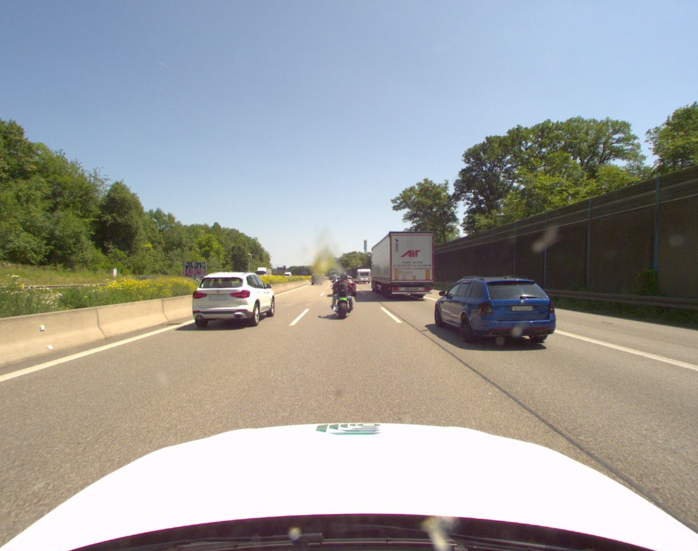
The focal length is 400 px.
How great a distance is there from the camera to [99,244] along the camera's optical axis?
6119 cm

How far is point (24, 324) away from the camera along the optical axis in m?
7.46

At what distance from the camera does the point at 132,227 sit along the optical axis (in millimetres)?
60851

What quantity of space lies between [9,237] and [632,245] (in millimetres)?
51484

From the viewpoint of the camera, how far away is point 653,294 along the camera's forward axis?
1416 cm

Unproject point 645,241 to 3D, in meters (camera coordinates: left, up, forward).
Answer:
(-11.39, 1.29, 15.43)

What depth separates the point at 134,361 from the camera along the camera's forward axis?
7.26 metres

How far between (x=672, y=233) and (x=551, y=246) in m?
8.03

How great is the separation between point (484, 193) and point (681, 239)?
6557 centimetres

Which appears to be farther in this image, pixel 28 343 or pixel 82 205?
pixel 82 205

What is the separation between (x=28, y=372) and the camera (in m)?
6.40

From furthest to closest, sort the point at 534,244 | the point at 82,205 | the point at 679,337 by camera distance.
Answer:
1. the point at 82,205
2. the point at 534,244
3. the point at 679,337

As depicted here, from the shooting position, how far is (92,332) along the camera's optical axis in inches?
368

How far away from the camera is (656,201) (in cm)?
1501

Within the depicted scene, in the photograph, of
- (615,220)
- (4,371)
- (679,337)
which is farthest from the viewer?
(615,220)

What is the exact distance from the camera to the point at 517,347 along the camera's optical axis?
826 centimetres

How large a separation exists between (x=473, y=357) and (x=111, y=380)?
6111 millimetres

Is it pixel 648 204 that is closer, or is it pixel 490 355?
pixel 490 355

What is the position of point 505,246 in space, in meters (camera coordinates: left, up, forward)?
(-11.15, 2.08, 28.49)

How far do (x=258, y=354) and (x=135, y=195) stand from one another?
6589cm

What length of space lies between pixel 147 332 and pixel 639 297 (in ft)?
51.8

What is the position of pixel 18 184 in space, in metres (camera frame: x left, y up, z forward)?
(38.03, 10.37, 44.90)

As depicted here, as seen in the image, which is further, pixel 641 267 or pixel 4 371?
pixel 641 267
